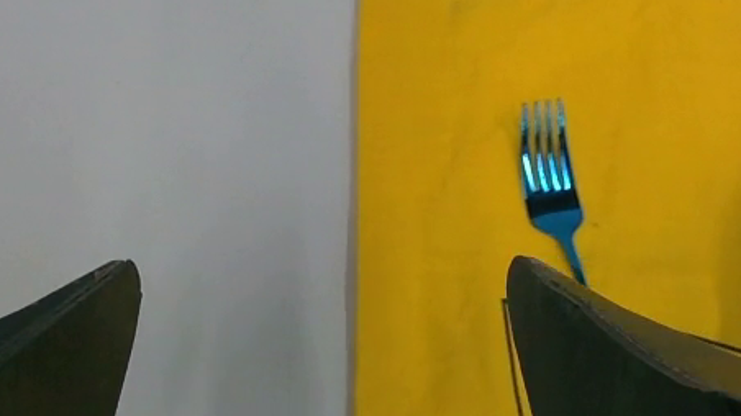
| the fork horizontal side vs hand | right |
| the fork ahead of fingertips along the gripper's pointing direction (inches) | 4.1 |
